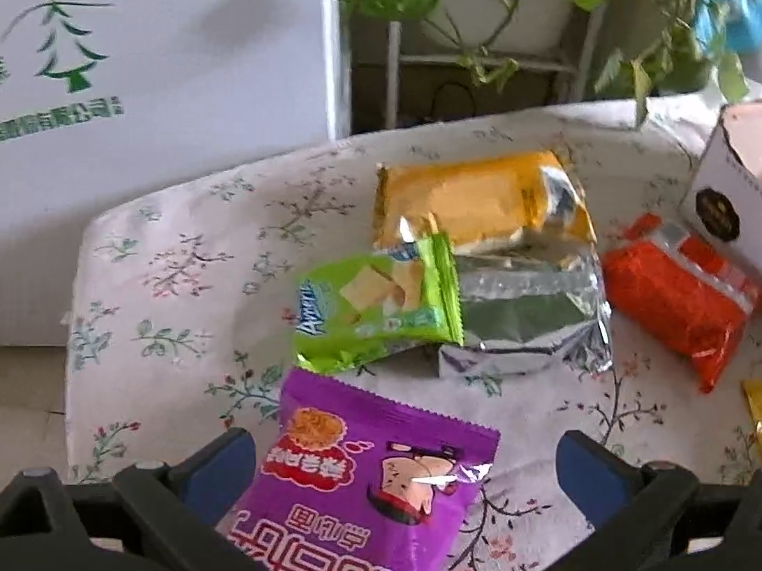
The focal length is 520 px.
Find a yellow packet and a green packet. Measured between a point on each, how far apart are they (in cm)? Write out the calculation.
Yellow packet: pixel (484, 204), depth ≈ 27.0 cm
Green packet: pixel (364, 308), depth ≈ 23.6 cm
Offset in the image plane ≈ 8.2 cm
Depth offset = 27.0 - 23.6 = 3.4 cm
Total distance = √(offset in the image plane² + depth offset²) = √(8.2² + 3.4²) = 8.9 cm
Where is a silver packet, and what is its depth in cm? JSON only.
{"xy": [535, 308], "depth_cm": 23.2}
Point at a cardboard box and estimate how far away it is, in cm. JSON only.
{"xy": [760, 207], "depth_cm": 25.4}
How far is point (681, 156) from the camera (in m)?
0.391
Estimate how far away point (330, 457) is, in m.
0.184
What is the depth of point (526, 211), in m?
0.271
